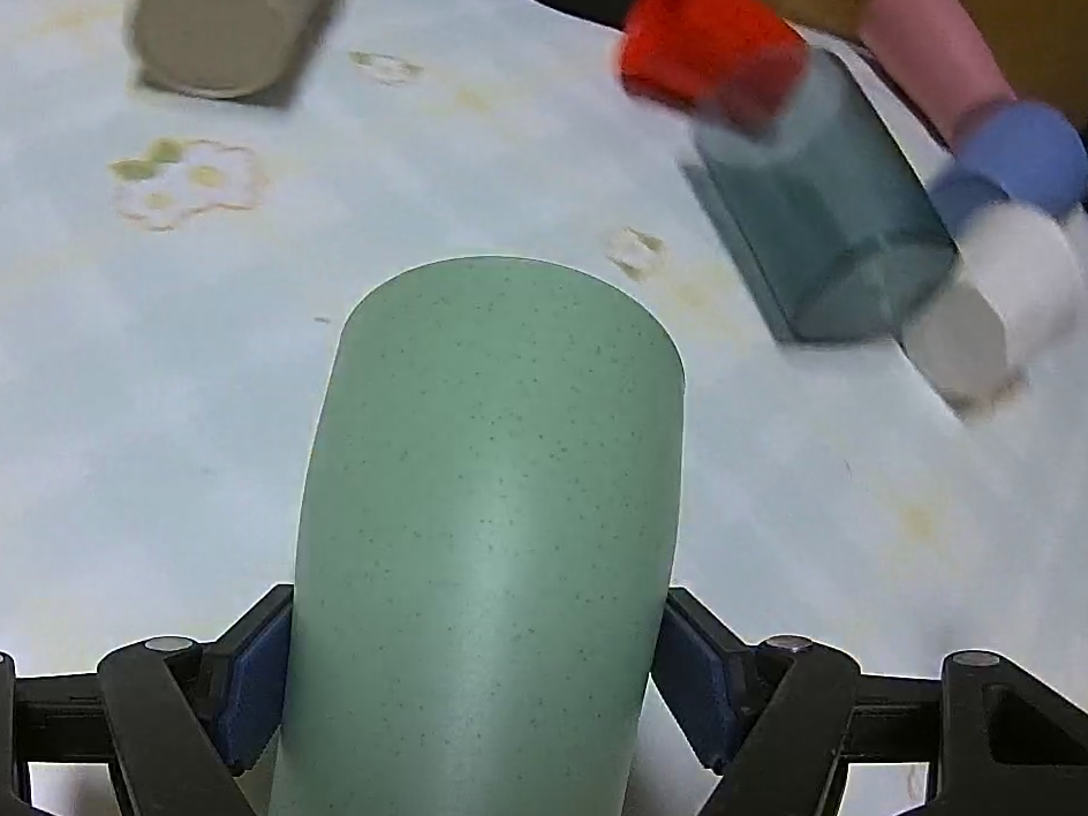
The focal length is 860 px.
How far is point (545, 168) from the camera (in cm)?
28.5
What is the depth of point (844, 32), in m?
0.49
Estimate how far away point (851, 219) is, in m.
0.24
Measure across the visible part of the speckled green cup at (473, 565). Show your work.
Physical span: about 5.7 cm
Opposite edges: (298, 547), (666, 586)
Span in pixels = sqrt((666 - 298)^2 + (586 - 547)^2) = 370 px
